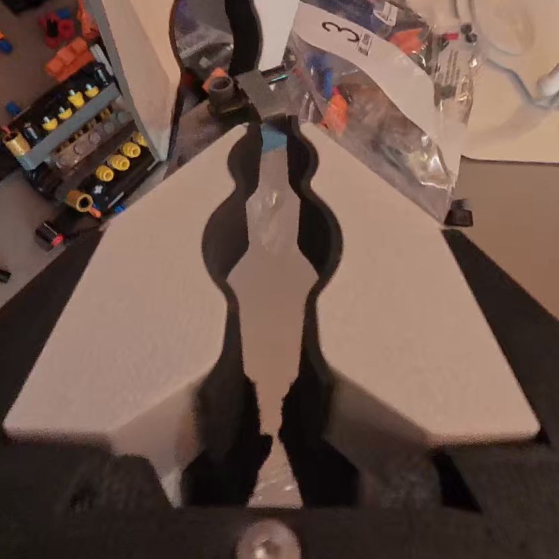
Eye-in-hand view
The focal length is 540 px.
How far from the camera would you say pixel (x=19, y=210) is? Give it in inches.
9.4in
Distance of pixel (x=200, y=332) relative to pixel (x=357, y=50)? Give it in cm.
21.2cm
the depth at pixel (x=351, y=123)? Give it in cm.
30.1cm
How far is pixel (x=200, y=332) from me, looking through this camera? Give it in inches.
3.1in
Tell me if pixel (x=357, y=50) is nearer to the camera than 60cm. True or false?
true
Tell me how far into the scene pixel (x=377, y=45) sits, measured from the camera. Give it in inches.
10.3in
